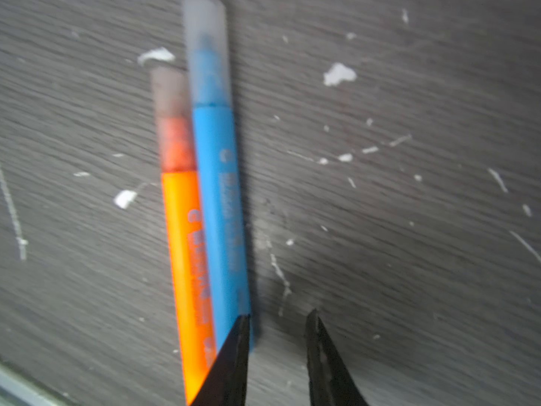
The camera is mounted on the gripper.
From the fingertips, the distance to the blue felt-tip pen at 220,190 comes to 5 centimetres.
In the end effector's own frame, reaching the orange felt-tip pen at 185,248 takes a move of 4 centimetres left, 2 centimetres up and 2 centimetres forward.
